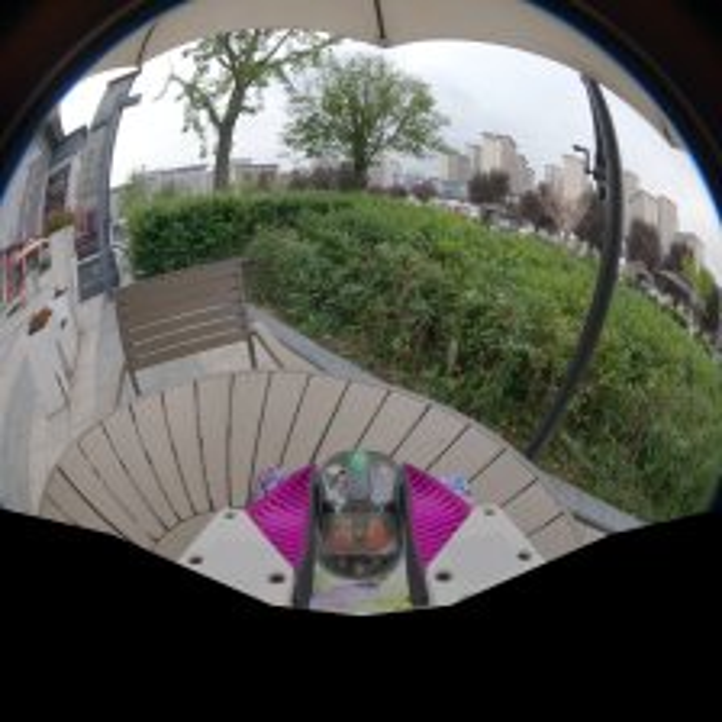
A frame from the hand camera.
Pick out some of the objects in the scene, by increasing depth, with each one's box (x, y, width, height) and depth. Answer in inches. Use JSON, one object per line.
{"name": "floral patterned cloth", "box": [251, 467, 223, 39], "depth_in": 12.3}
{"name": "brown slatted chair", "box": [116, 258, 164, 138], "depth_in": 31.6}

